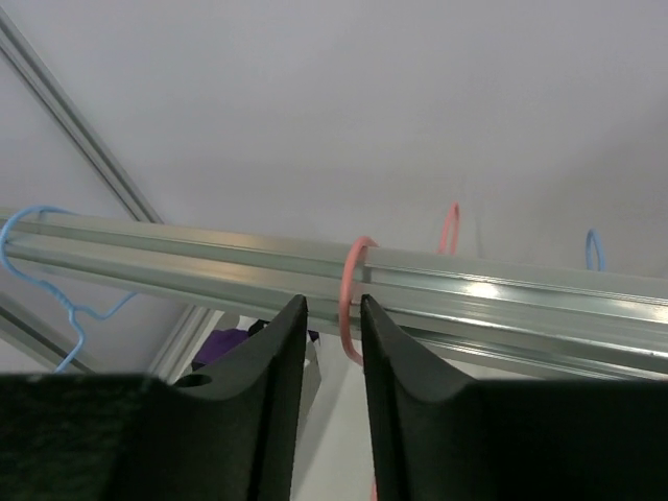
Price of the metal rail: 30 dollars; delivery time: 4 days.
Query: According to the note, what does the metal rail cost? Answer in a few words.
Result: 30 dollars
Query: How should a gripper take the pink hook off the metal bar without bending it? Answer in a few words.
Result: Lift it gently up and over
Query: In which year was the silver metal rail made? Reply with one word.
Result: Unknown
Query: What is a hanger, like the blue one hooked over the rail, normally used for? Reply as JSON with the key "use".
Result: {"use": "hanging clothes"}
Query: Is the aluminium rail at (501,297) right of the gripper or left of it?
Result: Going by the photo, right.
